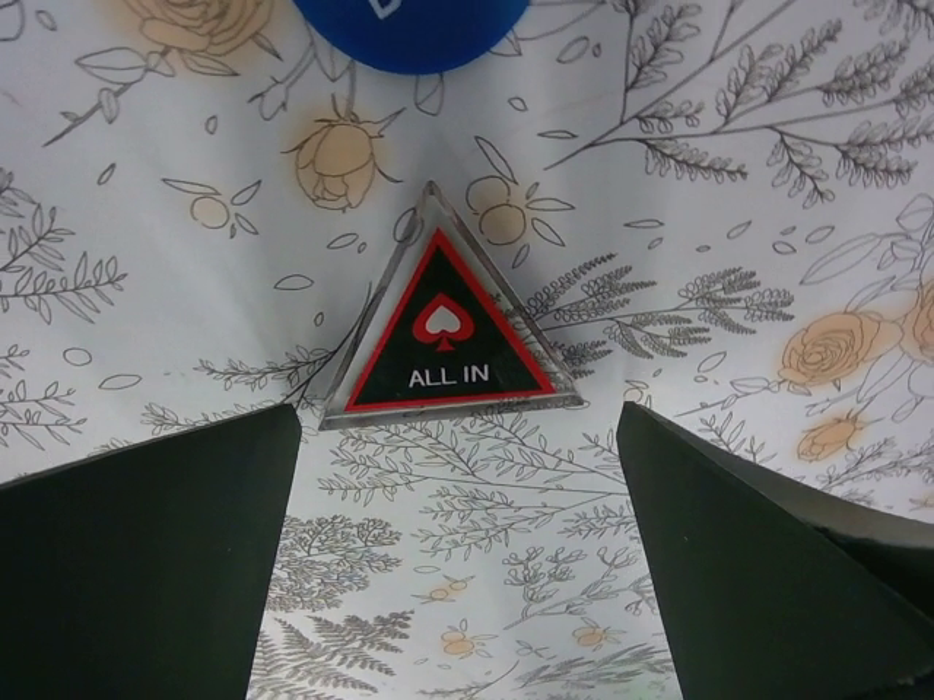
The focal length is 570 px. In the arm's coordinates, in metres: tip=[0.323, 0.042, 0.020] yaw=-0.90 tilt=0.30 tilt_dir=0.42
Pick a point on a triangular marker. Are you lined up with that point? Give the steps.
Triangular marker: at (445, 346)
Where the gripper would land: (455, 410)
Error right in the image ≈ -0.002 m
Error up in the image ≈ 0.021 m
Image right, in the arm's axes = (cos(yaw), sin(yaw)) = (cos(-0.90), sin(-0.90)) = (0.622, -0.783)
Image up, in the arm's axes = (-sin(yaw), cos(yaw)) = (0.783, 0.622)
Move = error right * image right + error up * image up = -0.002 * (0.622, -0.783) + 0.021 * (0.783, 0.622) = (0.015, 0.015) m
Target = tip + move = (0.323, 0.042) + (0.015, 0.015) = (0.338, 0.057) m
Length of the move = sqrt(0.015^2 + 0.015^2) = 0.021 m
Lined up (within 0.02 m)? 0.021 >= 0.02, so no
